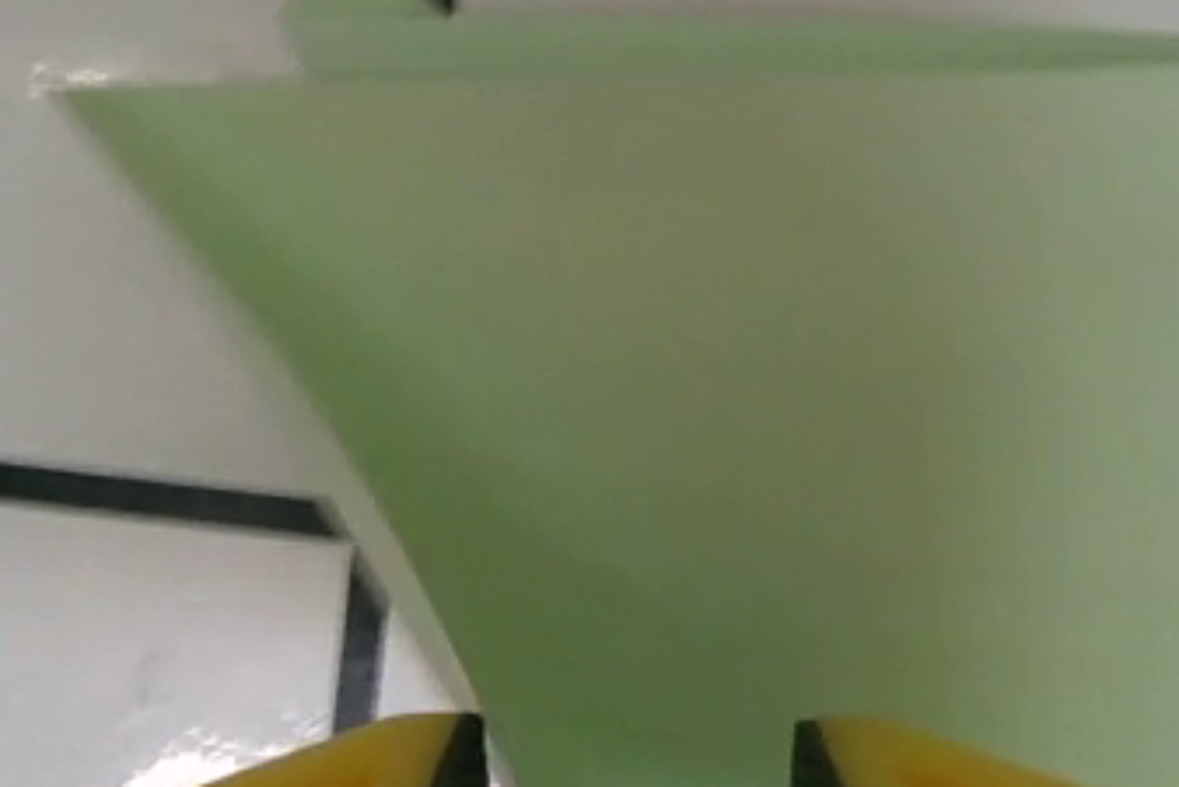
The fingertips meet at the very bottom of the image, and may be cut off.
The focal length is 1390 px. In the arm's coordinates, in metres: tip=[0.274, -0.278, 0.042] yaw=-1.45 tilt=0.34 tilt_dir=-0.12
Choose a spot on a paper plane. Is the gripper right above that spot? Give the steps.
Paper plane: pixel (837, 407)
Going straight down, the gripper lands at: (606, 594)
Gap right in the picture ~ 0.021 m
Gap up in the picture ~ 0.019 m
Picture right, in the arm's axes = (cos(yaw), sin(yaw)) = (cos(-1.45), sin(-1.45)) = (0.121, -0.993)
Picture up, in the arm's axes = (-sin(yaw), cos(yaw)) = (0.993, 0.121)
Move = gap right * picture right + gap up * picture up = 0.021 * (0.121, -0.993) + 0.019 * (0.993, 0.121) = (0.021, -0.019) m
Target = tip + move = (0.274, -0.278) + (0.021, -0.019) = (0.295, -0.297) m
Length of the move = sqrt(0.021**2 + (-0.019)**2) = 0.028 m
Lined up (within 0.02 m)? 0.028 >= 0.02, so no
